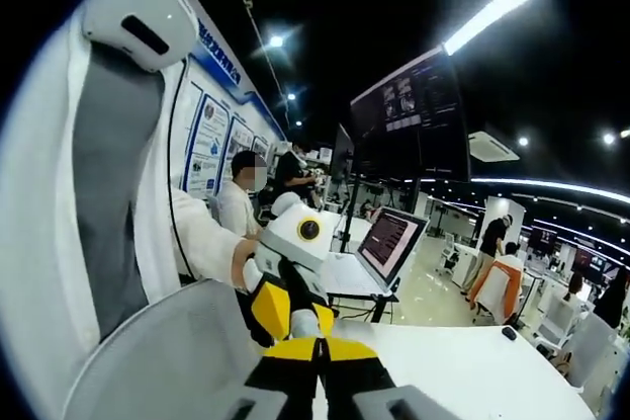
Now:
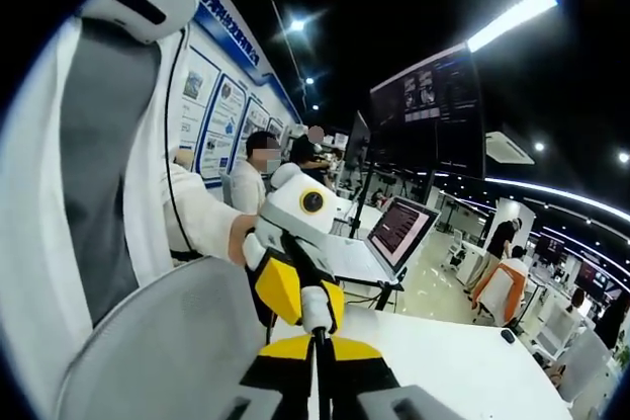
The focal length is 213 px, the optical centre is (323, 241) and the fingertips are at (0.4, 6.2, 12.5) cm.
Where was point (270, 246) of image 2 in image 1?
[266, 271]
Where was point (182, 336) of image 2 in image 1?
[184, 355]
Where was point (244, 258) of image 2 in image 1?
[243, 282]
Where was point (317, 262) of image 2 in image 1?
[311, 286]
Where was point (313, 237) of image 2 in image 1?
[310, 262]
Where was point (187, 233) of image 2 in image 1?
[188, 256]
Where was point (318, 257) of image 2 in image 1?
[313, 281]
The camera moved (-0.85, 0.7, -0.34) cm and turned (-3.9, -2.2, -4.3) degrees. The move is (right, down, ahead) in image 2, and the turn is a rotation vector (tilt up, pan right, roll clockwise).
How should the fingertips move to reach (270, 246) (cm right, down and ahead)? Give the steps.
Same point in image 1: (266, 271)
Lens distortion: too large to triangulate
Depth: about 16.8 cm
Right of the camera = (x - centre x) * depth / focal length = (270 - 323) * 16.8 / 213 = -4.2 cm
Down from the camera = (y - centre y) * depth / focal length = (246 - 241) * 16.8 / 213 = 0.4 cm
From the fingertips = (right, down, depth) - fingertips = (-4.2, 0.4, 16.8) - (0.4, 6.2, 12.5) = (-4.6, -5.8, 4.3) cm
If I closed now, would that point be between the fingertips? no
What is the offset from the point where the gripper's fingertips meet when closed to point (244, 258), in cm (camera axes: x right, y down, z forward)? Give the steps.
Same point in image 1: (243, 282)
Lens distortion: small
Corrected for the turn = (243, 282) rotated by (3.9, 2.2, 4.3) degrees = (251, 261)
Disparity in x = 251 - 244 = 7 px, too small to triangulate
Depth: about 26.5 cm
Right of the camera: about -10.3 cm
Down from the camera: about 2.3 cm
From the fingertips = (right, down, depth) - fingertips = (-10.3, 2.3, 26.5) - (0.4, 6.2, 12.5) = (-10.7, -3.9, 14.0) cm
If I closed now, would that point be between the fingertips? no
